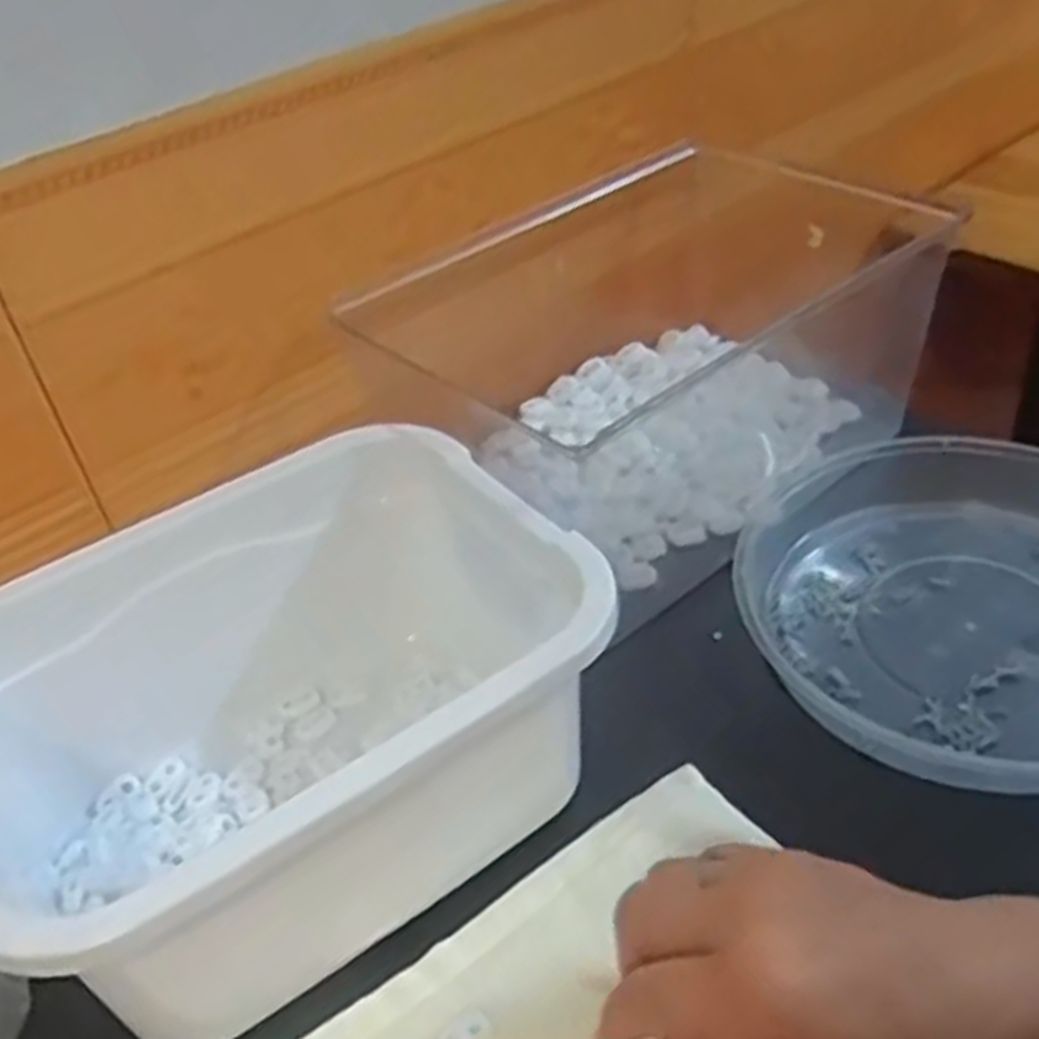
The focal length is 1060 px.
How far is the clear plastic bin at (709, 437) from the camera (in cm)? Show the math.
Endpoints: (530, 505), (928, 202)
Physical span ≈ 30.8 cm
Span in the image = √((928 - 530)² + (505 - 202)²) = 500 px
Depth = focal length · physical span / span in the image = 1060 · 30.8 / 500 = 65.3 cm
